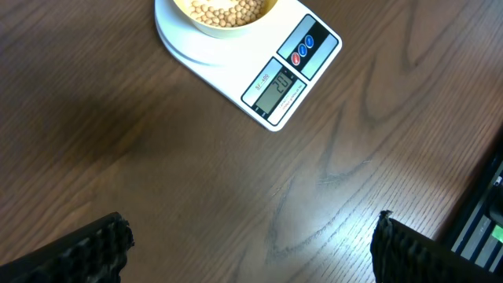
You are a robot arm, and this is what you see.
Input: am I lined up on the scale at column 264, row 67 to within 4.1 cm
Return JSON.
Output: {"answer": true}
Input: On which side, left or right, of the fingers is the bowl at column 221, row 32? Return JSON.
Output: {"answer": "left"}
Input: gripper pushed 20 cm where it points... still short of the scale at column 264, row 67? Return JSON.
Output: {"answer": true}
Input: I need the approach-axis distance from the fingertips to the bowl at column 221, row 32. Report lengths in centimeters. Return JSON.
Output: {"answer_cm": 21.1}
